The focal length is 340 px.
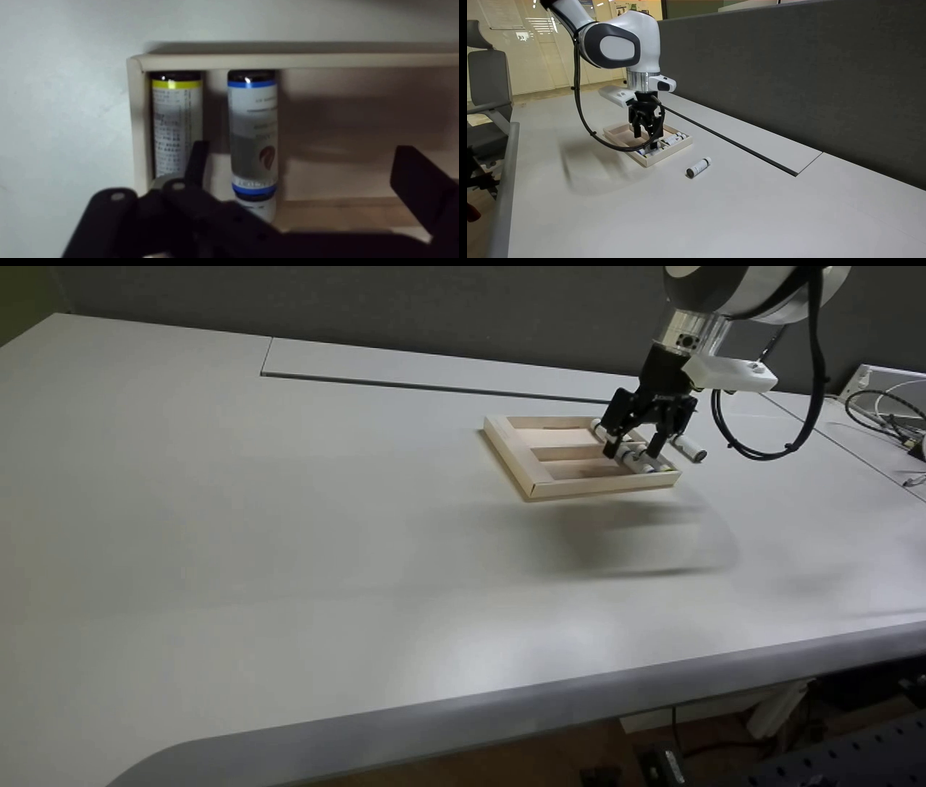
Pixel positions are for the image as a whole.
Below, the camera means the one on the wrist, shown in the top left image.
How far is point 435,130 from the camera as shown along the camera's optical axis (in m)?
0.187

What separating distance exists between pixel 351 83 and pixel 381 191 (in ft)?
0.220

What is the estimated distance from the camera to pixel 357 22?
0.171m

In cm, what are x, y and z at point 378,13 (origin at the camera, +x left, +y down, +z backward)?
(-7.6, -5.9, -16.9)

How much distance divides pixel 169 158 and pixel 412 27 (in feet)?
0.460

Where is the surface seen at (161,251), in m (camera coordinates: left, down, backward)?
(0.023, 0.042, -0.119)

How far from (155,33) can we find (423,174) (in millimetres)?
137

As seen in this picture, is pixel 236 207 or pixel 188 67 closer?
pixel 236 207

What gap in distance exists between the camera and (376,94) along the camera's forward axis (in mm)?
181

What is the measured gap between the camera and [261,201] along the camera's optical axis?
0.561 feet

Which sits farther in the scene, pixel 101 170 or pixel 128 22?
pixel 101 170

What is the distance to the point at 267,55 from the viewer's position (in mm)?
152

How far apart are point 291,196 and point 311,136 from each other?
1.46 inches

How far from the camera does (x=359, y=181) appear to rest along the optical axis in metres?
0.194

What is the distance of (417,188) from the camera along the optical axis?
13.8 centimetres

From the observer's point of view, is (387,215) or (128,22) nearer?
(128,22)

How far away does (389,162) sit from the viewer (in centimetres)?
19.1

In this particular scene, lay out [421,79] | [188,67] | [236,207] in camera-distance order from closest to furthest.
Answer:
1. [236,207]
2. [188,67]
3. [421,79]

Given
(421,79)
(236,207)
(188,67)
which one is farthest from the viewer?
(421,79)

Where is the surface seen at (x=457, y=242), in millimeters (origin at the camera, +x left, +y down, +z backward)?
(-56, 28, -83)

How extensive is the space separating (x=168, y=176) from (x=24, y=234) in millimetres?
105

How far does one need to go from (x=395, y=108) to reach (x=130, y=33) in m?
0.145

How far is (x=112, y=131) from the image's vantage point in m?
0.186
